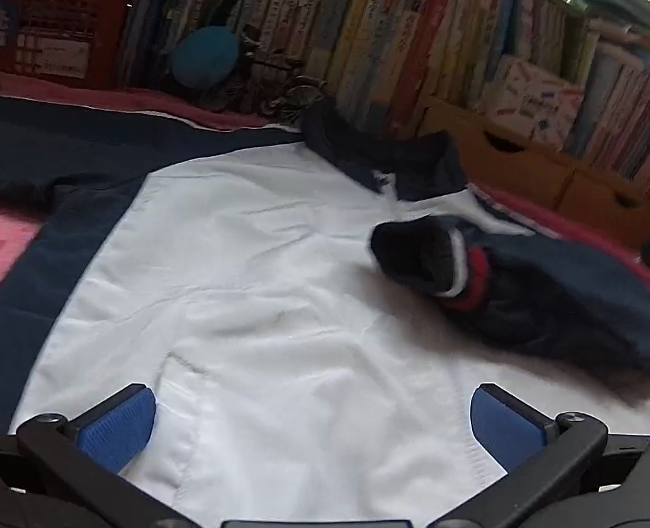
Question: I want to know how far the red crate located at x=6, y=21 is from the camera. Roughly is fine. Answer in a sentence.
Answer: The distance between the lens and the red crate located at x=6, y=21 is 422 mm.

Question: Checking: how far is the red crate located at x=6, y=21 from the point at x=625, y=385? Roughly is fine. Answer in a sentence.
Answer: Between the red crate located at x=6, y=21 and the point at x=625, y=385, the distance is 698 mm.

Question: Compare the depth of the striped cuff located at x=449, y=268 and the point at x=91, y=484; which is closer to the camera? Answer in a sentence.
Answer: Weighing the striped cuff located at x=449, y=268 against the point at x=91, y=484 for camera distance, the nearer is the point at x=91, y=484.

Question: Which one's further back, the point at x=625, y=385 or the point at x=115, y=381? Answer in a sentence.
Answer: Looking at the point at x=625, y=385 and the point at x=115, y=381, the one further back is the point at x=625, y=385.

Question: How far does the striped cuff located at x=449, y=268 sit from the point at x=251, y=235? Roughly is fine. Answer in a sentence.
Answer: As the crow flies, the point at x=251, y=235 to the striped cuff located at x=449, y=268 is 119 mm.

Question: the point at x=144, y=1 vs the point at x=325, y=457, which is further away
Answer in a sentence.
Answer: Of the point at x=144, y=1 and the point at x=325, y=457, the one farther from the camera is the point at x=144, y=1.

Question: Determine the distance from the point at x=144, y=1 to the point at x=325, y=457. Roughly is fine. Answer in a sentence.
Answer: Measured in 3D, the distance from the point at x=144, y=1 to the point at x=325, y=457 is 498 mm.

